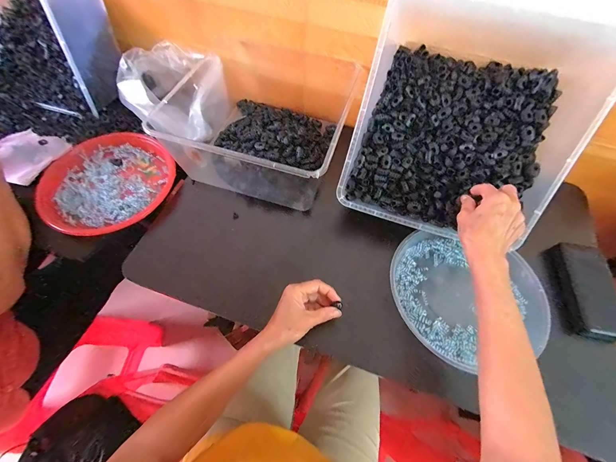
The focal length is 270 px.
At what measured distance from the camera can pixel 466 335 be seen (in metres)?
0.411

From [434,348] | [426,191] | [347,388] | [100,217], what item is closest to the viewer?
[434,348]

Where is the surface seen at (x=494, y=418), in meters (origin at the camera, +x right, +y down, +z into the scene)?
(0.190, 0.192, 0.272)

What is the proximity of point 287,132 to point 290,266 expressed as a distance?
280 mm

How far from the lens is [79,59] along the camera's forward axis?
1.881 feet

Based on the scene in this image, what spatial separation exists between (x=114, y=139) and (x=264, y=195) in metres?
0.360

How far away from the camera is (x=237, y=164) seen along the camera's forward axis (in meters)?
0.423

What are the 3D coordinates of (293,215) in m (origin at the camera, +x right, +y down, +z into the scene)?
(-0.030, -0.031, 0.531)

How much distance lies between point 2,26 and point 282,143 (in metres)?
0.695

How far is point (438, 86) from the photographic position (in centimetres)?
45.4

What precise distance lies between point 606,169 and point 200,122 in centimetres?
85.7

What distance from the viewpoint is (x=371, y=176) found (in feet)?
1.467

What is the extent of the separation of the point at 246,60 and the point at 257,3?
12.7 centimetres

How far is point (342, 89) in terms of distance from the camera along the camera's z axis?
1.870 feet

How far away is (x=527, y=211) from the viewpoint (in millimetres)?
403

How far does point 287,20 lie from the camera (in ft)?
1.651

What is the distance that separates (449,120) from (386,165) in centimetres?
12.9

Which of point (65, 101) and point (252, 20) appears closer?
point (252, 20)

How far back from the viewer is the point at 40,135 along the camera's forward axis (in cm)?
59.7

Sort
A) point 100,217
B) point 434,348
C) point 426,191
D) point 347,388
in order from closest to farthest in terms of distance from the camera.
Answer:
point 434,348, point 426,191, point 100,217, point 347,388

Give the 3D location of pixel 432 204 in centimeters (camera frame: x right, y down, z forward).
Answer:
(20.8, -4.4, 44.6)

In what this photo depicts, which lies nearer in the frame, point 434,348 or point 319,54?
point 434,348

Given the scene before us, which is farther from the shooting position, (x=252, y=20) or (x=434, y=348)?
(x=252, y=20)
